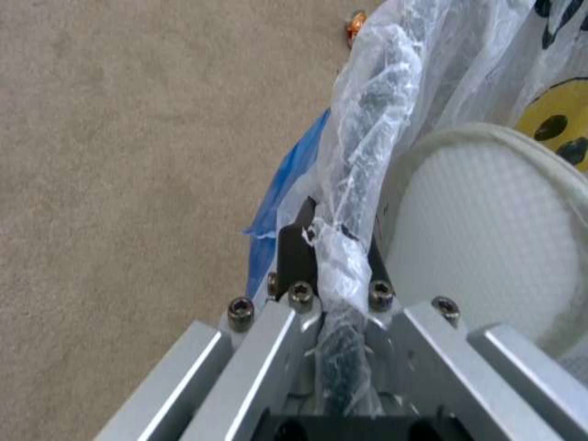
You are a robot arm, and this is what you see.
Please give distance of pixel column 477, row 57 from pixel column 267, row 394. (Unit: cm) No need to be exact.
Somewhere around 15 centimetres.
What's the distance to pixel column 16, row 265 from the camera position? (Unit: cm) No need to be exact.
Close to 38 centimetres.
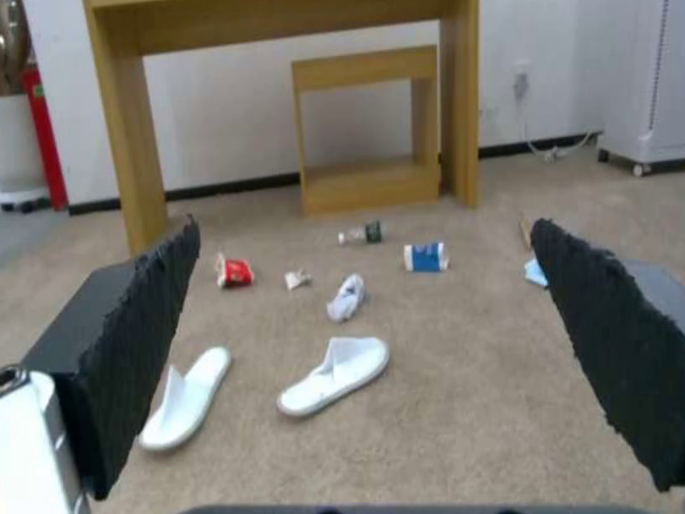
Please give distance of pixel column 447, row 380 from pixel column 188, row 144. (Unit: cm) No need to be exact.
Somewhere around 169 centimetres.
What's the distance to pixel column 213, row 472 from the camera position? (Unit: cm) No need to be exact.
Close to 70 centimetres.
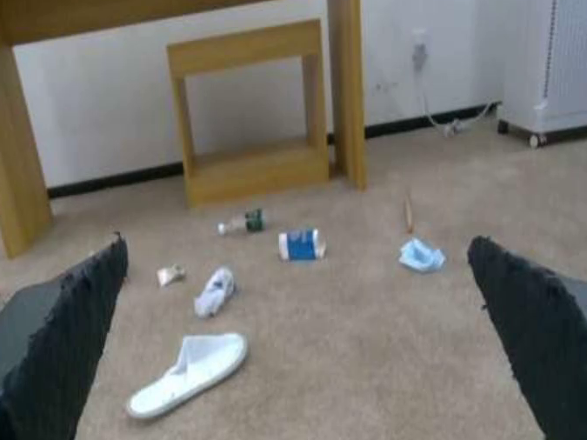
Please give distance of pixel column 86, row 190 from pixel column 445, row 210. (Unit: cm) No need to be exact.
Somewhere around 166 centimetres.
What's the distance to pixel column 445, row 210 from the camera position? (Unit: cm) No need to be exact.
Close to 138 centimetres.
